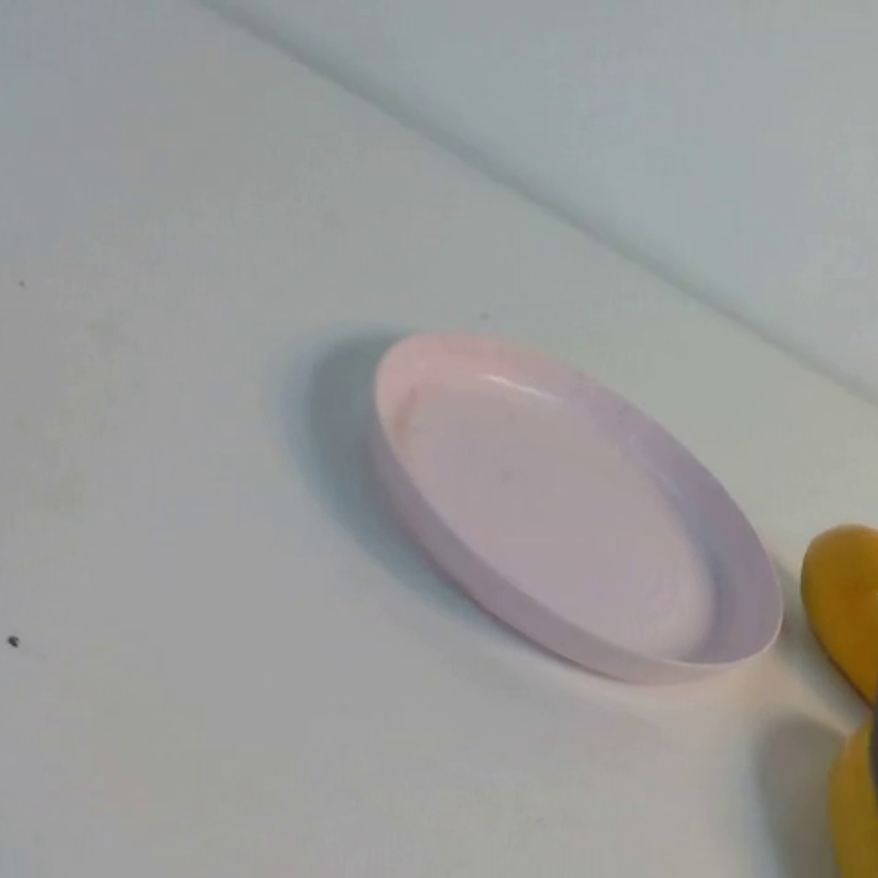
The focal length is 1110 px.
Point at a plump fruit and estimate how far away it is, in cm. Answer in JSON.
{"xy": [860, 575], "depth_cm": 45.1}
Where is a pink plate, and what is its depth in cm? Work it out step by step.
Pixel: (551, 498)
Opposite edges: (376, 377), (760, 651)
Size in pixels = √((760 − 376)² + (651 − 377)²) = 472 px
Real size ≈ 17.6 cm
Depth = focal length × real size / size in pixels = 1110 × 17.6 / 472 = 41.4 cm
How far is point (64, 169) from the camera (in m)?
0.45
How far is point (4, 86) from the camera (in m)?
0.48
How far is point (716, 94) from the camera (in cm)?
70.7
